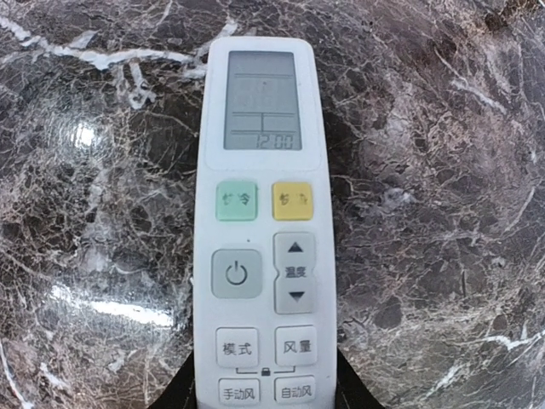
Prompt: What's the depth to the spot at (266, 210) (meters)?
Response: 0.074

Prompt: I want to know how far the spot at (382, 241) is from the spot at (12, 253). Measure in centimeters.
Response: 17.2

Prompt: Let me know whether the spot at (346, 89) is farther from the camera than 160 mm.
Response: No

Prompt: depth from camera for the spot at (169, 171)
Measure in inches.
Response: 4.2

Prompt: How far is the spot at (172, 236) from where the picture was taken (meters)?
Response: 0.109

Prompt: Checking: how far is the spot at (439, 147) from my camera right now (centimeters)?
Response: 12.0

